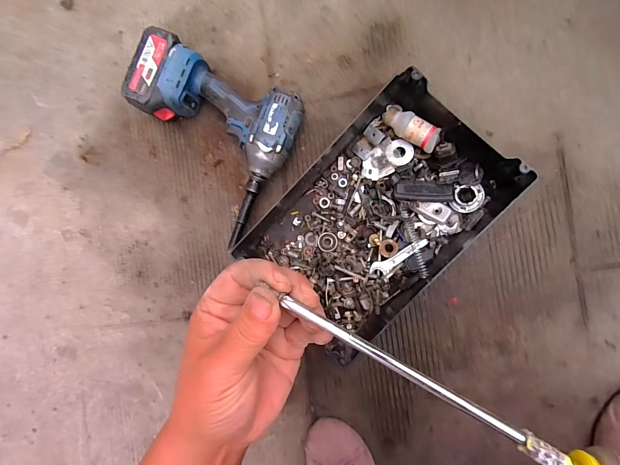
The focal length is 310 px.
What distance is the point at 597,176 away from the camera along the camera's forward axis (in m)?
0.434

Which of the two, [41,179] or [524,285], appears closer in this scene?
[524,285]

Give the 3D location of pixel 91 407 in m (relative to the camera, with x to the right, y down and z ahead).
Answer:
(-0.368, 0.295, 0.528)

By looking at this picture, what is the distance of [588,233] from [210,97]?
1.877 feet

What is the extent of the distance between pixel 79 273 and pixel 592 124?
817 millimetres

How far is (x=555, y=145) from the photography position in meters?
0.443

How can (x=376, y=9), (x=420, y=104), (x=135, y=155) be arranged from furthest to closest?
(x=135, y=155) → (x=376, y=9) → (x=420, y=104)

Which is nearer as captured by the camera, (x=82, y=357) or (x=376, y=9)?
(x=376, y=9)

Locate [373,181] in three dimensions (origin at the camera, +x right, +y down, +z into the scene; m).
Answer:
(0.092, -0.075, 0.457)

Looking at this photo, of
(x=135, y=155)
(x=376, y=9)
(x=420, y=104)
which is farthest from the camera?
(x=135, y=155)

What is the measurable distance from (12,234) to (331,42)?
0.625 m

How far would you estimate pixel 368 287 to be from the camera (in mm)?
449

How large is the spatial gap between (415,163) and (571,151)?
0.214 meters

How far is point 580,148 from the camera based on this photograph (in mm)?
436

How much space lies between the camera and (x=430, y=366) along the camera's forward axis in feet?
1.517

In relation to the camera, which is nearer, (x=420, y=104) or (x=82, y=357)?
(x=420, y=104)

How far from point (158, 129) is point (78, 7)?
0.881 feet

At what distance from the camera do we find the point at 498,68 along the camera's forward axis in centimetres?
45.3

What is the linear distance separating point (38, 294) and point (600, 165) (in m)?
0.890

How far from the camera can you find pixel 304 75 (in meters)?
0.490

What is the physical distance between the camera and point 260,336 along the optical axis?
0.163 metres

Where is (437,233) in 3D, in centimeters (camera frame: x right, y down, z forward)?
(17.6, 0.1, 43.2)

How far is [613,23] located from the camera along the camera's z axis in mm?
437
